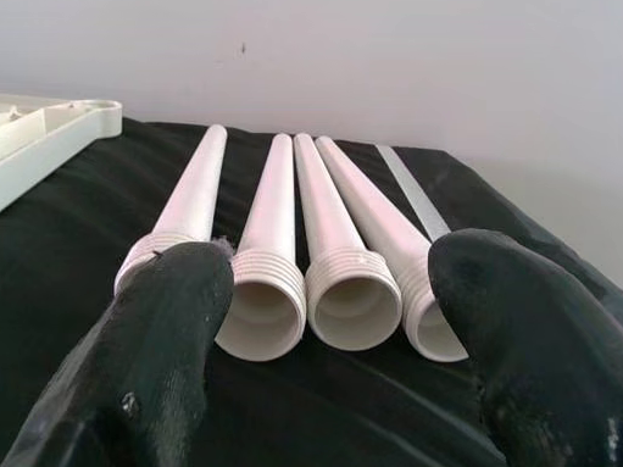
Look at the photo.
How much depth separates the point at (x=64, y=215) from the point at (x=257, y=43)? The distance from the camera to the point at (x=257, y=43) minus the distance to the point at (x=64, y=215) comes out to 0.209 m.
Distance from camera to the point at (x=54, y=165): does it exceed 0.3 m? True or false? true
What's the depth to the point at (x=11, y=361)? The z-distance from the camera to the point at (x=11, y=361) is 0.223 m.
depth check: the point at (x=337, y=173) vs the point at (x=498, y=424), which is farther Between the point at (x=337, y=173) and the point at (x=498, y=424), the greater distance from the camera belongs to the point at (x=337, y=173).
Estimate how far from the lens the point at (x=394, y=305) is. The image puts the point at (x=394, y=305) at a depth of 0.231 m.
Distance between the point at (x=337, y=173) and the point at (x=11, y=361) please The real-world distance between the point at (x=337, y=173) and the point at (x=11, y=361) is approximately 0.275 m.
